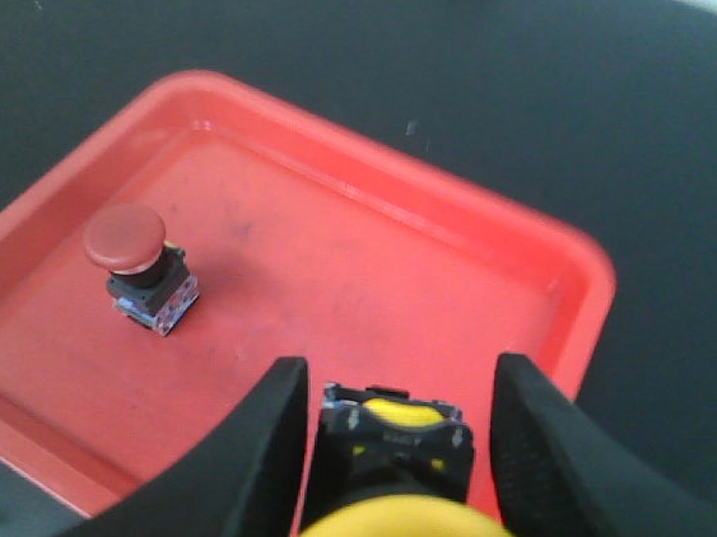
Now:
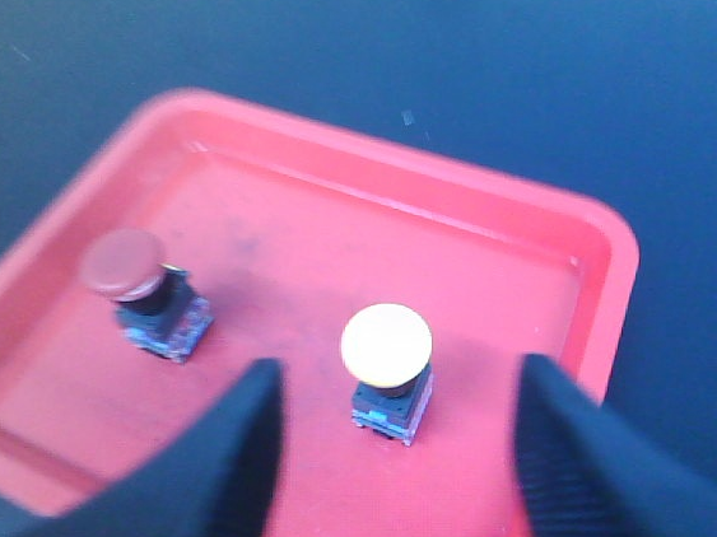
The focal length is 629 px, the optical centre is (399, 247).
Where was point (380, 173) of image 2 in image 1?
[379, 177]
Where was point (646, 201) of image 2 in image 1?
[625, 238]
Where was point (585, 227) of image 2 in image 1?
[567, 256]
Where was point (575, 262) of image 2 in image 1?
[553, 287]
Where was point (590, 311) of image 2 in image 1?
[562, 336]
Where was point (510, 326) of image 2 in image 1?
[485, 340]
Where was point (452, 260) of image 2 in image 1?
[438, 270]
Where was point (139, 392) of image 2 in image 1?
[120, 359]
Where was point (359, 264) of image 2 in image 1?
[348, 261]
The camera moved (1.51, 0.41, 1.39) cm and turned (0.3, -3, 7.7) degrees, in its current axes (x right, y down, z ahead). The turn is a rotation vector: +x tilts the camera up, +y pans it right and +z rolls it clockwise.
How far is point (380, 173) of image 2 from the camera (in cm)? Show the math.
Same point in image 1: (379, 177)
Lens distortion: small
Without the rotation = (379, 177) rotated by (-0.3, 3, -7.7) degrees = (403, 181)
Disparity in x = 403 - 380 = 23 px
Pixels from centre = 403 - 399 = 4 px
Depth = (focal length · move right - pixels from centre · move ahead) / disparity = (629 · 1.51 - 4 · 1.39) / 23 = (949.79 - 5.56) / 23 = 944.23 / 23 = 41.1 cm
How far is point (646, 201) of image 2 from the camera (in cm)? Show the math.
Same point in image 1: (625, 238)
Lens distortion: small
Without the rotation = (625, 238) rotated by (-0.3, 3, -7.7) degrees = (660, 208)
Disparity in x = 660 - 646 = 14 px
Pixels from centre = 660 - 399 = 261 px
Depth = (focal length · move right - pixels from centre · move ahead) / disparity = (629 · 1.51 - 261 · 1.39) / 14 = (949.79 - 362.79) / 14 = 587 / 14 = 41.9 cm
